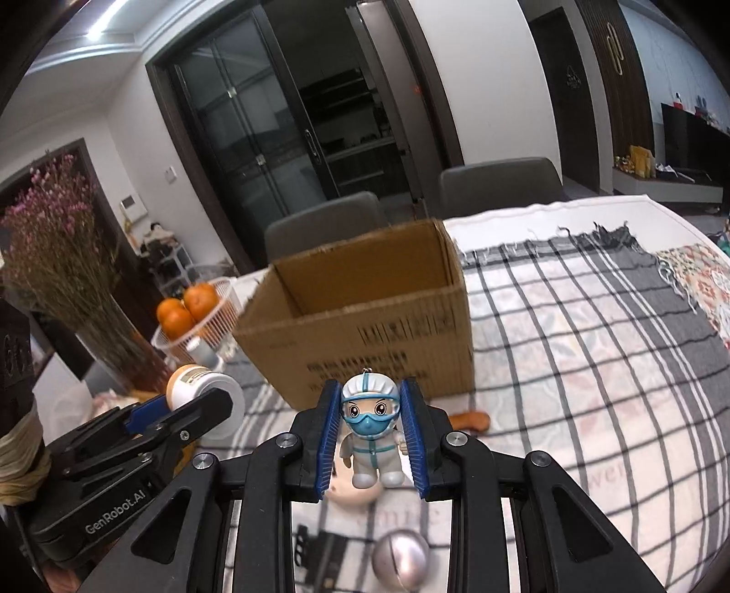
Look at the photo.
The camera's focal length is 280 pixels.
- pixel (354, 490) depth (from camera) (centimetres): 22
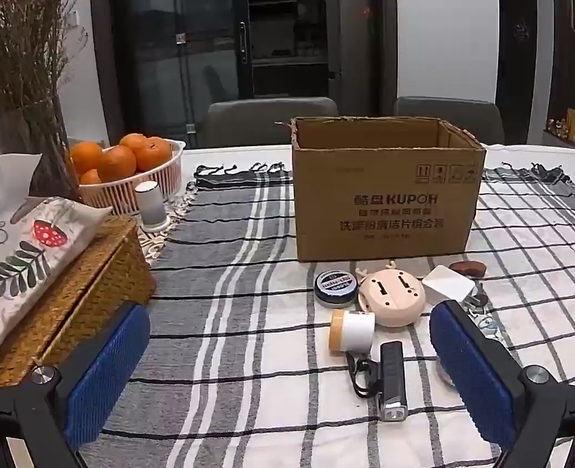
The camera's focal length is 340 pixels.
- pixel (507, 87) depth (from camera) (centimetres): 282
